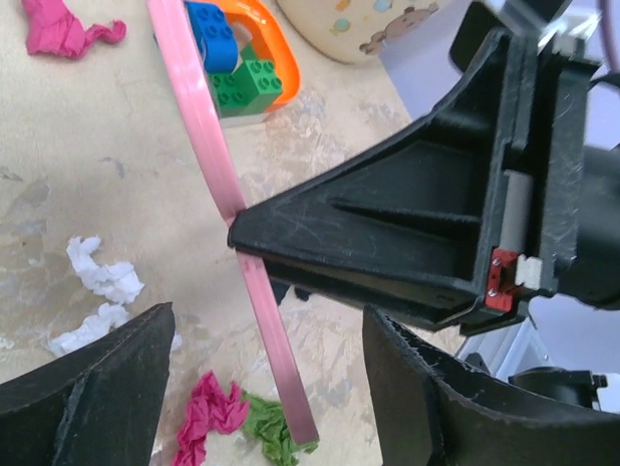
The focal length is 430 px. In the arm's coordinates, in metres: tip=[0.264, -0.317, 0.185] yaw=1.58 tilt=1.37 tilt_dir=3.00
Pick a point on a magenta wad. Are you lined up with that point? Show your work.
Magenta wad: at (204, 416)
Spot straight below the gripper: (267, 315)
Offset right in the image ≈ 0.056 m, ignoring height (the point only appears left of the landing spot because of the viewpoint)
Offset up in the image ≈ -0.018 m
Image right, in the arm's axes = (cos(yaw), sin(yaw)) = (cos(1.58), sin(1.58)) = (-0.009, 1.000)
Image up, in the arm's axes = (-sin(yaw), cos(yaw)) = (-1.000, -0.009)
Move = offset right × image right + offset up × image up = 0.056 × (-0.009, 1.000) + (-0.018) × (-1.000, -0.009) = (0.017, 0.056) m
Target = tip + move = (0.264, -0.317) + (0.017, 0.056) = (0.281, -0.261) m
Distance to move = √(0.017² + 0.056²) = 0.059 m
Lined up (within 0.02 m)? 0.059 ≥ 0.02, so no
